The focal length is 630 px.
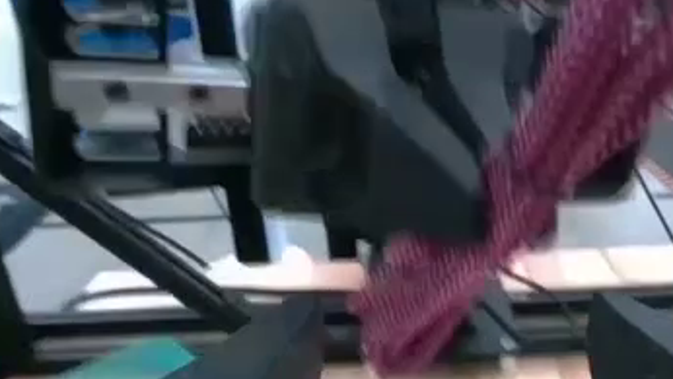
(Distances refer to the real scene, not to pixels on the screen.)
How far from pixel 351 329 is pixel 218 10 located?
117.6cm

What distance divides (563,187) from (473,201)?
0.79 inches

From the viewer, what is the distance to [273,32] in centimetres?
16.2

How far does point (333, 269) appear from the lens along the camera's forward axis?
0.666 metres

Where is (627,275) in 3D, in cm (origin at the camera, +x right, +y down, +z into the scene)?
(27.8, 8.2, 57.1)

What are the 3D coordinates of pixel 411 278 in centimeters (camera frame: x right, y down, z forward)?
(1.7, 2.0, 13.8)

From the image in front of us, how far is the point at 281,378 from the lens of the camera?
78 mm

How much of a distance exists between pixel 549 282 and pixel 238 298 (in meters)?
0.285

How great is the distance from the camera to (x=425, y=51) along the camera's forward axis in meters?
0.166

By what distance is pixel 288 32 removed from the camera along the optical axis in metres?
0.160

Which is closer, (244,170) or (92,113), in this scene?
(92,113)

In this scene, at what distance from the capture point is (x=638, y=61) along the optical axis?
78 millimetres

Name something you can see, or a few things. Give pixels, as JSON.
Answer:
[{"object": "magenta cable", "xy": [547, 189]}]

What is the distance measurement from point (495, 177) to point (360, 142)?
46 millimetres

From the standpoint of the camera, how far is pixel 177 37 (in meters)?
0.182

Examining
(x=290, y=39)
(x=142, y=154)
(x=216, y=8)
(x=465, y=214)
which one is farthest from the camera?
(x=216, y=8)

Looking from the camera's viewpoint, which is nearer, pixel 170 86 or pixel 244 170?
pixel 170 86

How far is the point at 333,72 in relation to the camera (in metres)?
0.148
